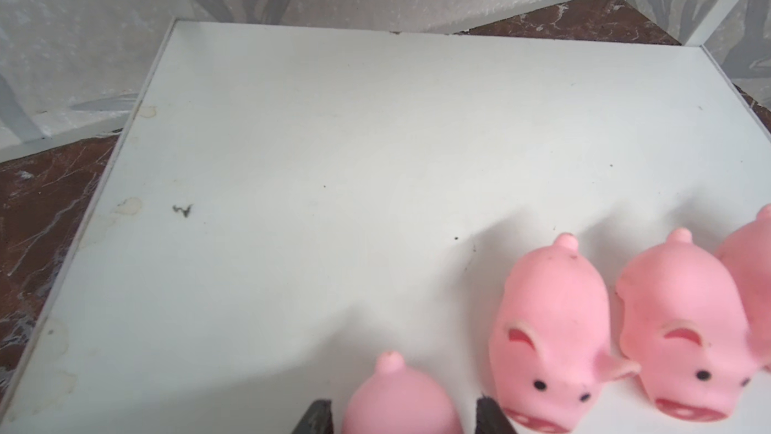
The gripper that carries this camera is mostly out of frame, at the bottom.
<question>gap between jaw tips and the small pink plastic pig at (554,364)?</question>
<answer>4.1 centimetres.</answer>
